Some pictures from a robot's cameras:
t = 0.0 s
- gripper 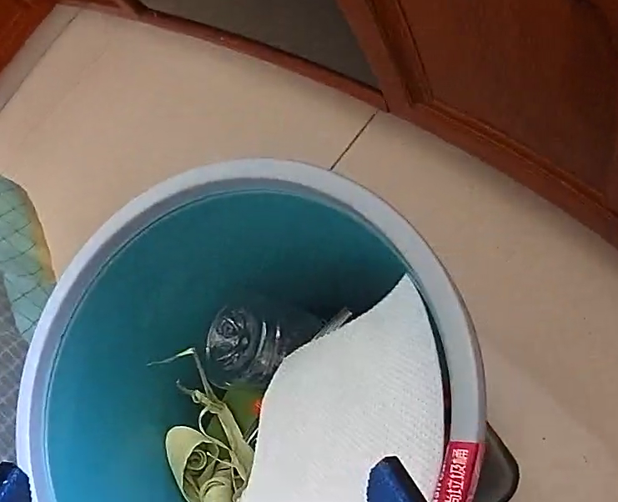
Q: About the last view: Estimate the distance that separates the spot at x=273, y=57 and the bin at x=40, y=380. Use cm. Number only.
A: 63.0
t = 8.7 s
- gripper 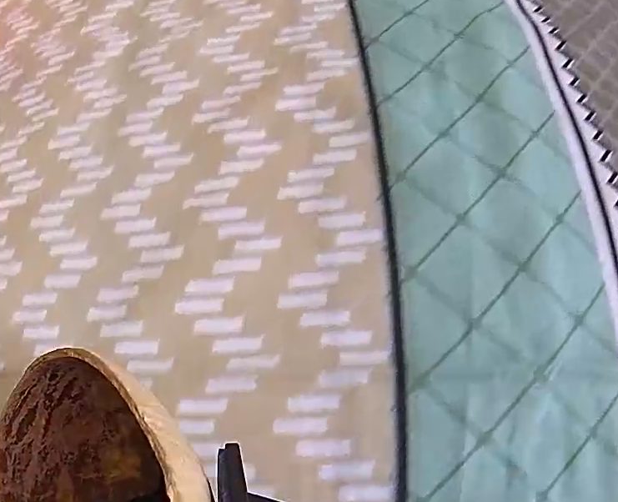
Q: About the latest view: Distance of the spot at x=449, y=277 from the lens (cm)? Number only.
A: 16.2
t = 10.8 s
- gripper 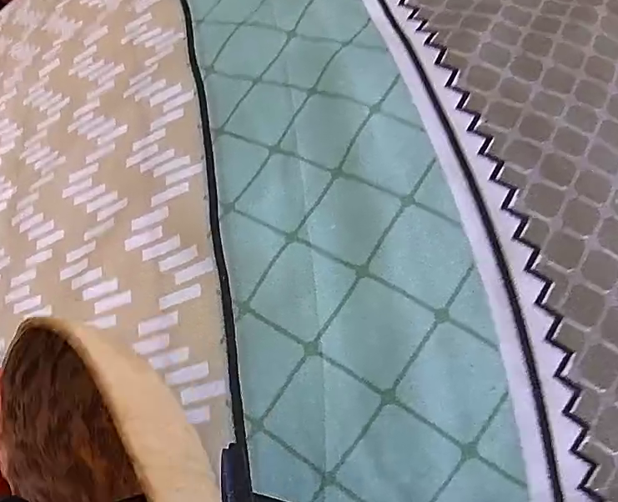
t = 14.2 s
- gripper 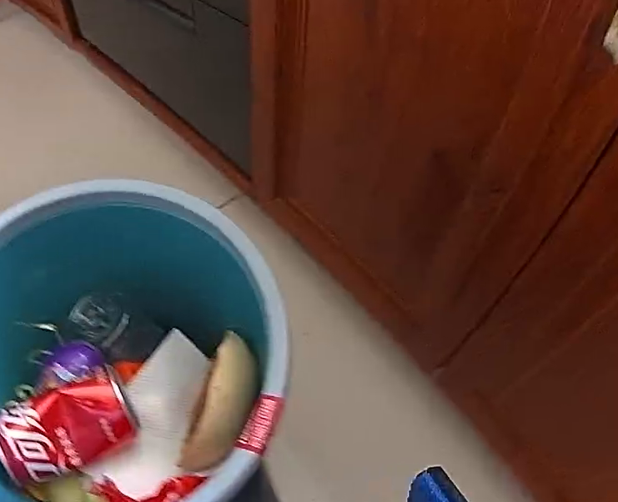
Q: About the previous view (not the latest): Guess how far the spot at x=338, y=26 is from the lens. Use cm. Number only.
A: 19.1
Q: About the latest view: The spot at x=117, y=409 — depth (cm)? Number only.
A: 28.7
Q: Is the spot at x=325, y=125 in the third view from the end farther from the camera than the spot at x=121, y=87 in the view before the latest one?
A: no
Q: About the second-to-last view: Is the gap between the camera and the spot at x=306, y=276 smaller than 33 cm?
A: yes
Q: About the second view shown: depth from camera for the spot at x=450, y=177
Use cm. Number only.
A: 17.8
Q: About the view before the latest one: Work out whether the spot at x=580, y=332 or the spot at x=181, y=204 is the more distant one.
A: spot at x=181, y=204
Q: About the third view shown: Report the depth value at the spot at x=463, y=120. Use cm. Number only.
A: 15.7
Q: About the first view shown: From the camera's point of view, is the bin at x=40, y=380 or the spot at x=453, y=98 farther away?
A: spot at x=453, y=98
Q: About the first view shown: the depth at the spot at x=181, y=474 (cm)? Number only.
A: 30.0
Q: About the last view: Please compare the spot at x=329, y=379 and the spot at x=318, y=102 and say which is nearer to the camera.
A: spot at x=318, y=102
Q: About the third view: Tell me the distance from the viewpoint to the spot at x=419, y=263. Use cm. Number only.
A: 14.3
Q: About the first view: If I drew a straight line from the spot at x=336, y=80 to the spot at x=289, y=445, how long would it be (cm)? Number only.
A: 54.0
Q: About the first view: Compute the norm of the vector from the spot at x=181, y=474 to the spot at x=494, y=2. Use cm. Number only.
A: 39.9
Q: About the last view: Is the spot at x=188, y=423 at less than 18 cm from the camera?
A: no
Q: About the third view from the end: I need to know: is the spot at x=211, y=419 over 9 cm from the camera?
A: yes
